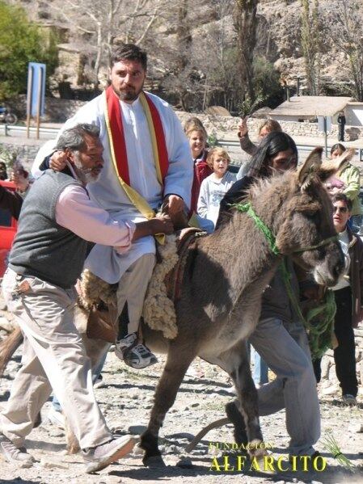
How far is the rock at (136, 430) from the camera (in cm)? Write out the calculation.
Edge pixels: (128, 428), (145, 430)
True size ≈ 14.5 cm
Size in the image = √((145 − 128)² + (430 − 428)²) = 17 px
Focal length ≈ 1320 px
Depth = focal length × true size / size in the image = 1320 × 14.5 / 17 = 1125.9 cm
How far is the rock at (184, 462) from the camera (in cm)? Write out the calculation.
Edge pixels: (176, 464), (192, 463)
True size ≈ 11.2 cm
Size in the image = √((192 − 176)² + (464 − 463)²) = 16 px
Depth = focal length × true size / size in the image = 1320 × 11.2 / 16 = 924.0 cm
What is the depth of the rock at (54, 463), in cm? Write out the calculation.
Edge pixels: (40, 462), (68, 464)
True size ≈ 18.6 cm
Size in the image = √((68 − 40)² + (464 − 462)²) = 28 px
Depth = focal length × true size / size in the image = 1320 × 18.6 / 28 = 876.9 cm
